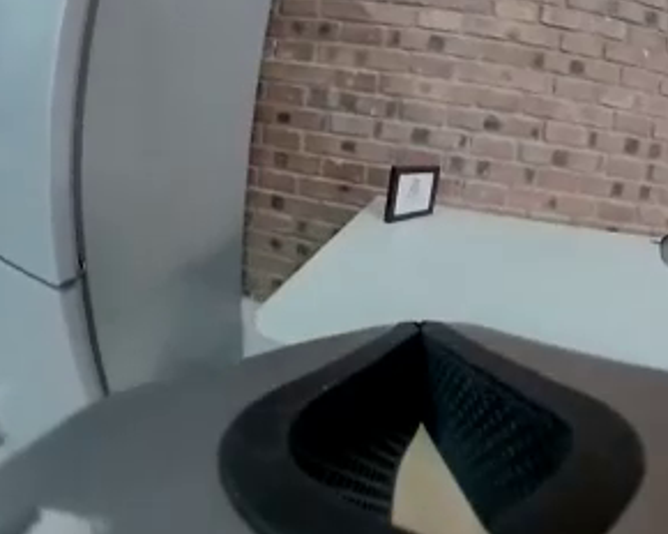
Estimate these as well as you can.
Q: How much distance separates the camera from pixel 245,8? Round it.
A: about 62 centimeters
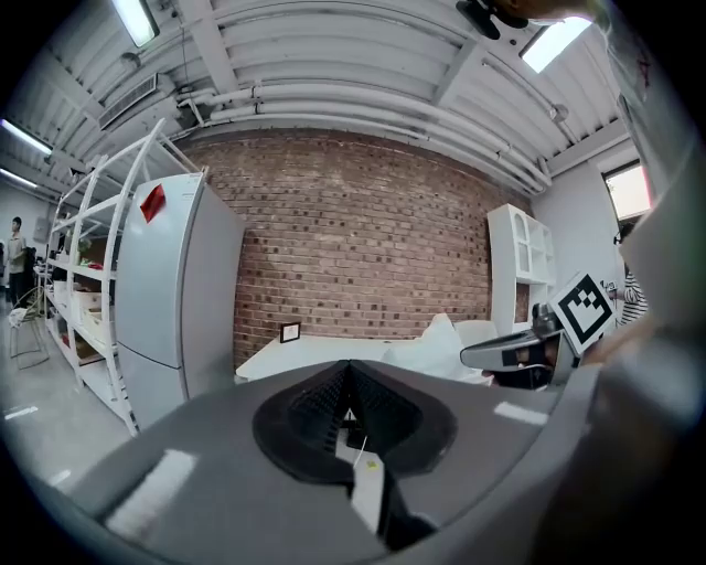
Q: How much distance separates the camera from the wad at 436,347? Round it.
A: about 20 centimeters
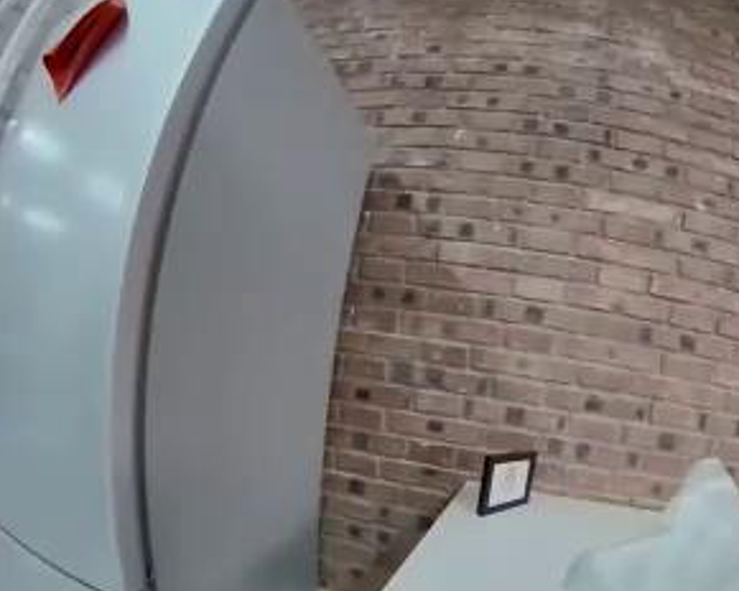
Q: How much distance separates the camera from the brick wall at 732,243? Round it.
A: about 67 centimeters
